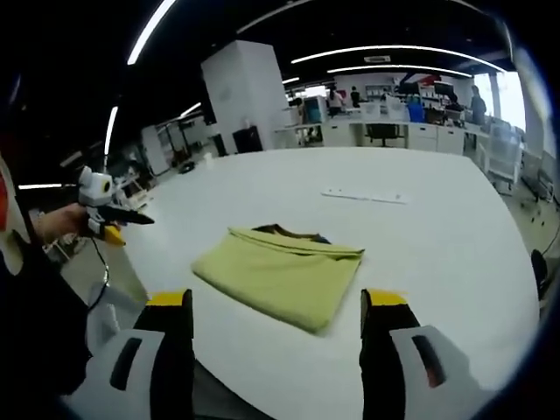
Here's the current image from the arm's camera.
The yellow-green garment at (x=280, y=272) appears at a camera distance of 0.361m.
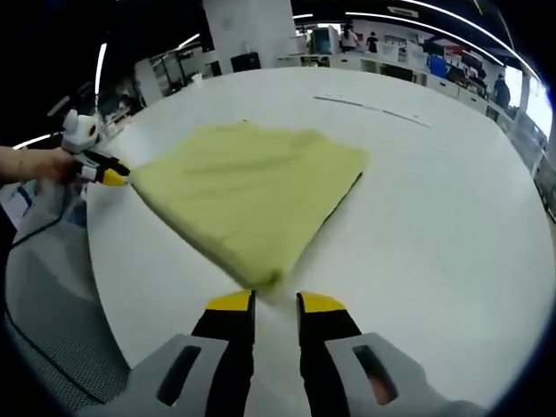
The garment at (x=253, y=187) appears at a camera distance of 0.201m.
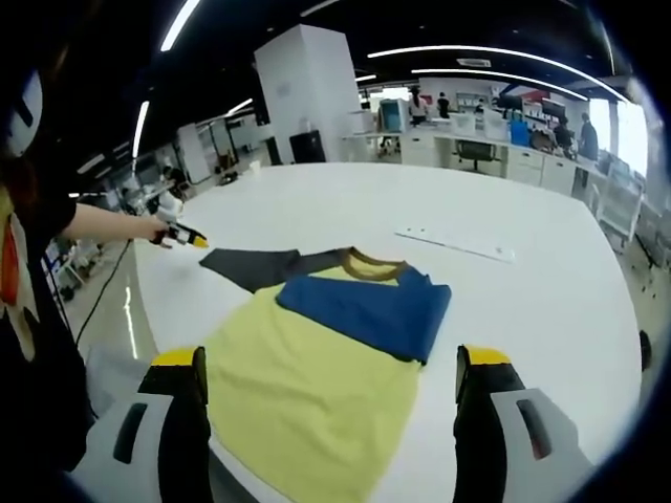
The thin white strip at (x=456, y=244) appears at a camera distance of 0.444m.
